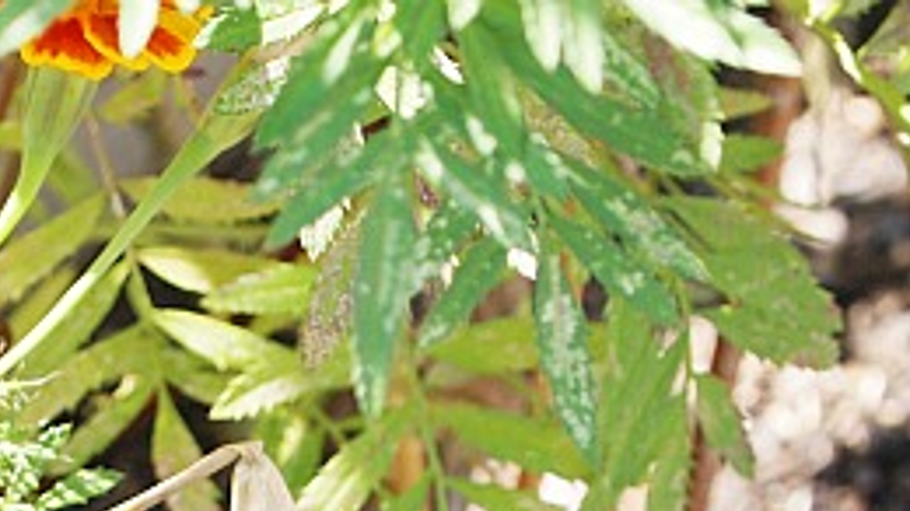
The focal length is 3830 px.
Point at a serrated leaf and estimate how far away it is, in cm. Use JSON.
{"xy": [383, 292], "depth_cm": 33.3}
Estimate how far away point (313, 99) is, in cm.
33.3
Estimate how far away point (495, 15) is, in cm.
34.1
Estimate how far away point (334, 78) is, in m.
0.34
